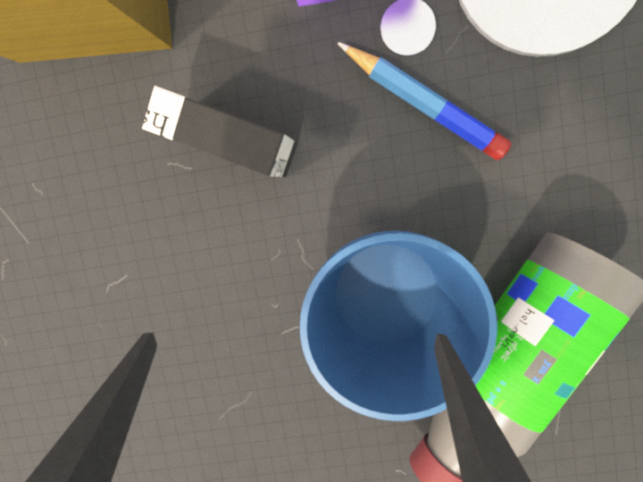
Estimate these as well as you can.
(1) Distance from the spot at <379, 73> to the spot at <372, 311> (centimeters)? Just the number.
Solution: 11.6
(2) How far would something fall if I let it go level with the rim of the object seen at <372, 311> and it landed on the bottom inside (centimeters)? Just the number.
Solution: 5.3
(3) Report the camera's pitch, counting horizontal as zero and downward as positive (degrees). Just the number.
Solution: 81
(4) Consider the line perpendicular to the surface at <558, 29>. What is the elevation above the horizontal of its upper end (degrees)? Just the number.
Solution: 90
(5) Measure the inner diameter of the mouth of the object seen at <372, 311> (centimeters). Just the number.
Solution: 7.0
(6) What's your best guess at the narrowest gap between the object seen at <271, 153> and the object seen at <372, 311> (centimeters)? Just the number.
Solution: 4.1
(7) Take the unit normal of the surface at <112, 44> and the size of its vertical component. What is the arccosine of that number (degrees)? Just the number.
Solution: 90
